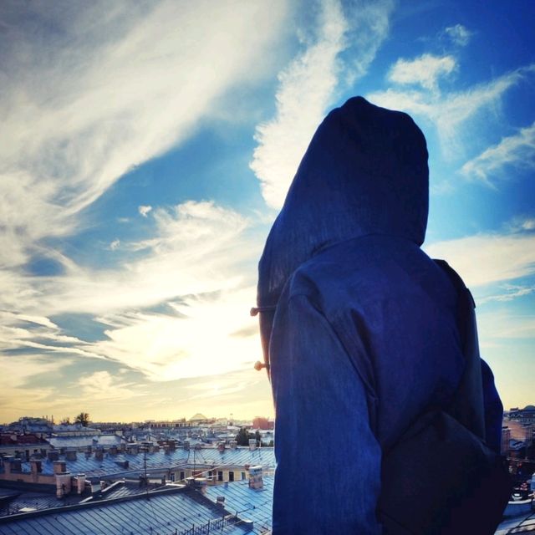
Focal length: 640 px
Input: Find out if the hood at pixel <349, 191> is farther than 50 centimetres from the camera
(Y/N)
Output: Y
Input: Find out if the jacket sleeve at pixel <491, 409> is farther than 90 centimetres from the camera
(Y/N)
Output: Y
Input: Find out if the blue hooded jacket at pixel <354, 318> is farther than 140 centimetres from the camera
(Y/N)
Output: N
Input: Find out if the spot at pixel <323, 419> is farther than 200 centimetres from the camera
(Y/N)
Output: N
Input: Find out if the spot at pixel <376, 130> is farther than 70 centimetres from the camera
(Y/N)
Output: Y
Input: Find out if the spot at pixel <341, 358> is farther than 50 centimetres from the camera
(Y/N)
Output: Y
